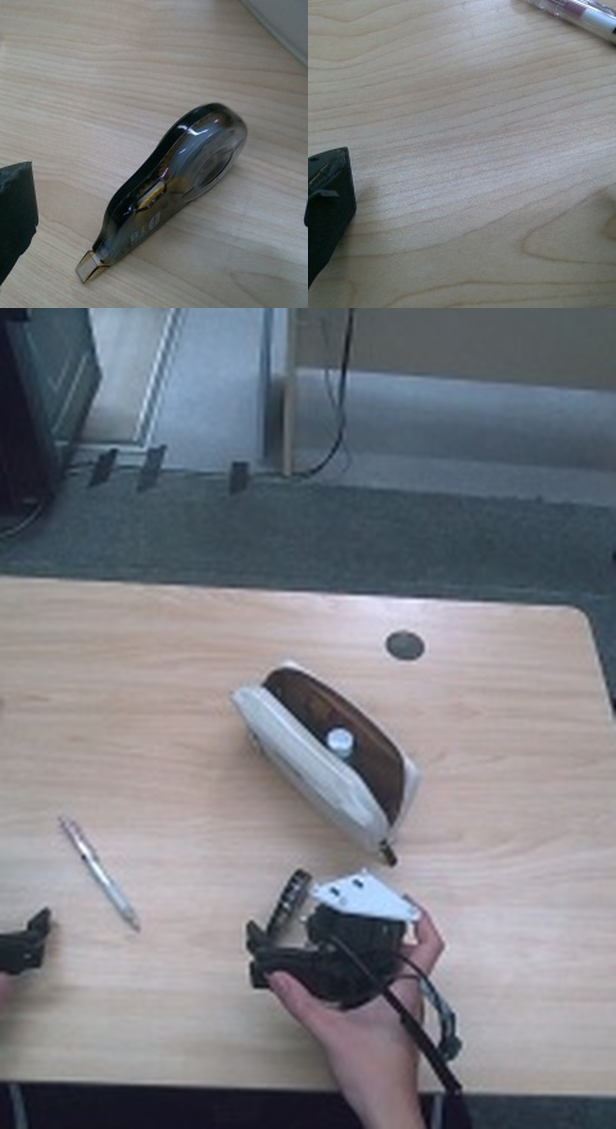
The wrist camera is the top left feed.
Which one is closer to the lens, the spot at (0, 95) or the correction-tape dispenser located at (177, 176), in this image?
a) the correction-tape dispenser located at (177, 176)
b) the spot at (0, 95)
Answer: a
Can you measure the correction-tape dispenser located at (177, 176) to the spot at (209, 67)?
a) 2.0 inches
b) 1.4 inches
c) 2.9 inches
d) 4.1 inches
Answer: d
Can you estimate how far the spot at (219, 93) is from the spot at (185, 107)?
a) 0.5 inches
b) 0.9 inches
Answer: b
